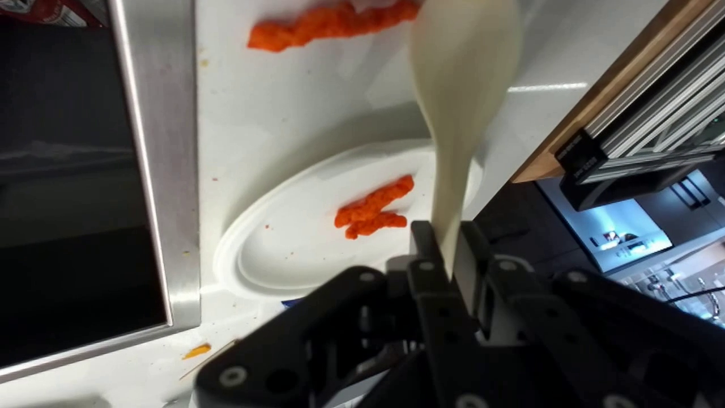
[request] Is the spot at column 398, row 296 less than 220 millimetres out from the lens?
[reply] Yes.
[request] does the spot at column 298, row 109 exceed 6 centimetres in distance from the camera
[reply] Yes.
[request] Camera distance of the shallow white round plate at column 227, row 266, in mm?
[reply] 190 millimetres.
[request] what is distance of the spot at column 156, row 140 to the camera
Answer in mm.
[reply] 131 millimetres.
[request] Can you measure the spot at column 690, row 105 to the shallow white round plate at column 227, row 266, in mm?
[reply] 364 millimetres.
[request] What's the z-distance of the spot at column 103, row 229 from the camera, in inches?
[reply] 10.7 inches.
